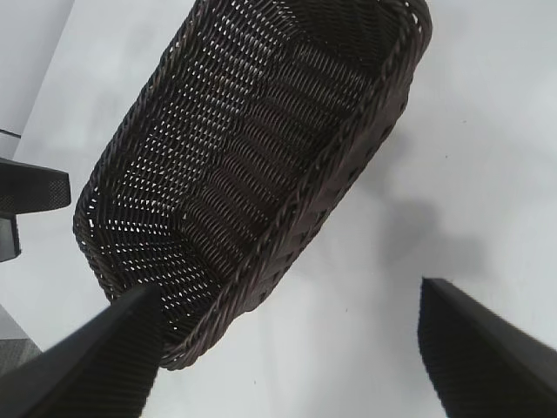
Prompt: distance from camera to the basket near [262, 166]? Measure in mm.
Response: I'd estimate 347 millimeters.

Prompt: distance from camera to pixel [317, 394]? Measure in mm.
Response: I'd estimate 286 millimeters.

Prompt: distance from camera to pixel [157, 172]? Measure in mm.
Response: I'd estimate 358 millimeters.

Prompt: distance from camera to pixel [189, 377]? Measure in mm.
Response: I'd estimate 338 millimeters.

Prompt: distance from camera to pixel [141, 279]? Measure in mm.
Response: I'd estimate 314 millimeters.

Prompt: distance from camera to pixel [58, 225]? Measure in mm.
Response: I'd estimate 489 millimeters.

